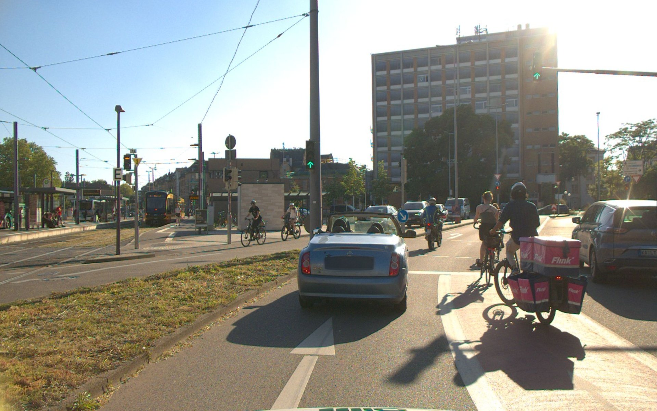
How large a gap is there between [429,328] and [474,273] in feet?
19.9

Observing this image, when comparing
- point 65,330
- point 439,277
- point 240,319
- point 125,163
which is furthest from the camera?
point 125,163

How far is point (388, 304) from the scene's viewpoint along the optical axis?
775 centimetres

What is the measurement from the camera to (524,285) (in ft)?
24.2

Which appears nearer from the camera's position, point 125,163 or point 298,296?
point 298,296

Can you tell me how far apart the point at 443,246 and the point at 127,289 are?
13.8 metres

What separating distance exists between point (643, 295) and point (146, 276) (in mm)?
9285

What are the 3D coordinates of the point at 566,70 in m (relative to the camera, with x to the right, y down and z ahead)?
(7.11, -3.84, 16.86)

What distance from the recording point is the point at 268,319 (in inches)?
297

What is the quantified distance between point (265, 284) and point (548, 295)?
16.0 feet

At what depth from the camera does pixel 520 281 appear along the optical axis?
7402 mm

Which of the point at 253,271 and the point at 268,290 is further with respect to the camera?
the point at 253,271

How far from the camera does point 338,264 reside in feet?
25.4

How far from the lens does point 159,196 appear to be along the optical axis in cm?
5553

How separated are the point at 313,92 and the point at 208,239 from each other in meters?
12.3

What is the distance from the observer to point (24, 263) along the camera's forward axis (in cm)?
1680

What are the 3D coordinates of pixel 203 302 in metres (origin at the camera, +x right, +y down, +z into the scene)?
(-1.89, 1.38, 7.98)

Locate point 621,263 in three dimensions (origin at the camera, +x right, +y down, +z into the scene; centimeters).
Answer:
(546, 110, 1050)

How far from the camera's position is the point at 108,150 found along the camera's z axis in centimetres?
1786

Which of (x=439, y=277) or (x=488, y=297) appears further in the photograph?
(x=439, y=277)

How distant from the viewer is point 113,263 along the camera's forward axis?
15.9 metres

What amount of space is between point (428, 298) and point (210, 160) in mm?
64255

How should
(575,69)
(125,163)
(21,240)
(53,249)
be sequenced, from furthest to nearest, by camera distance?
1. (21,240)
2. (53,249)
3. (125,163)
4. (575,69)
